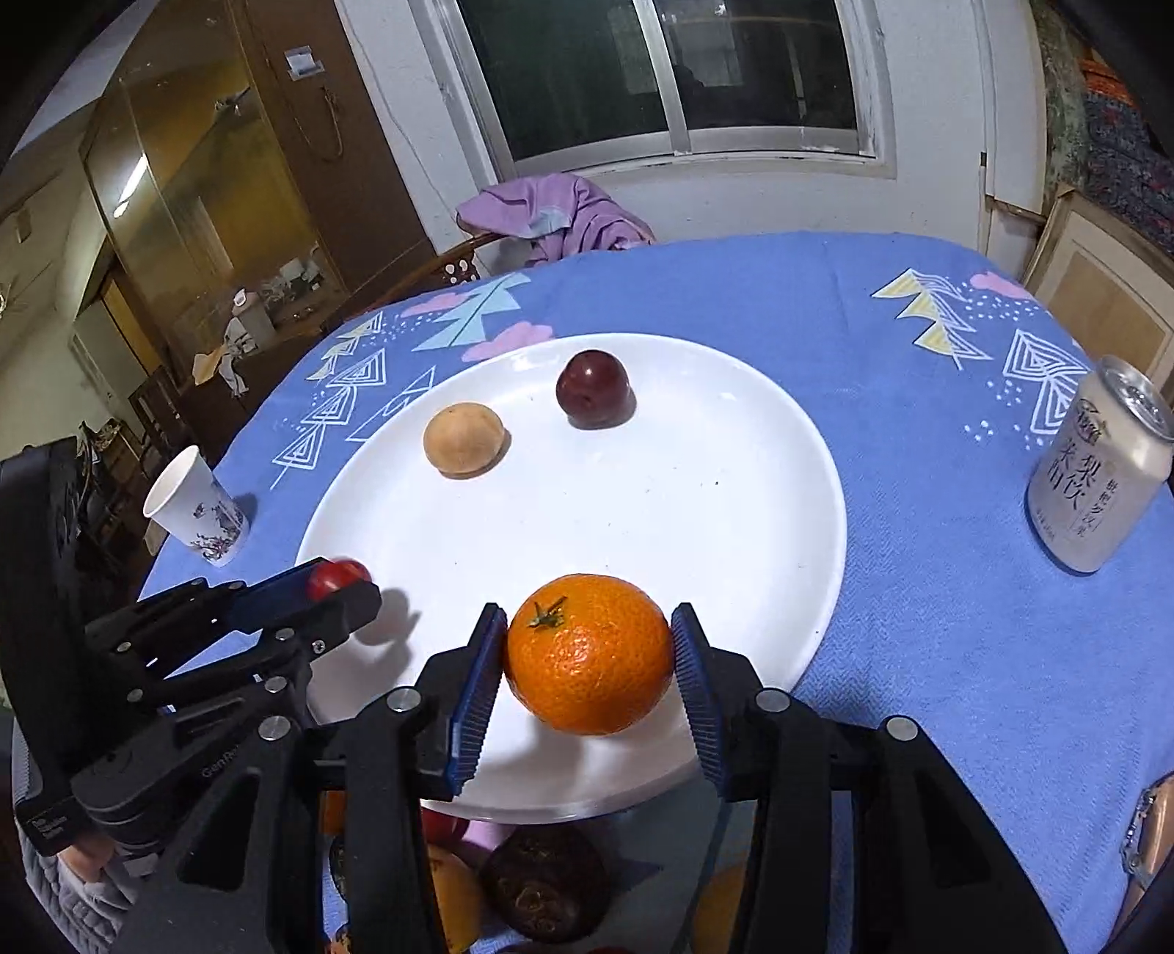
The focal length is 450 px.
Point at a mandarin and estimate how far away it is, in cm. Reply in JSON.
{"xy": [588, 643], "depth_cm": 10.1}
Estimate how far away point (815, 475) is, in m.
0.164
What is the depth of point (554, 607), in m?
0.108
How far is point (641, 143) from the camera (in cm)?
98.0
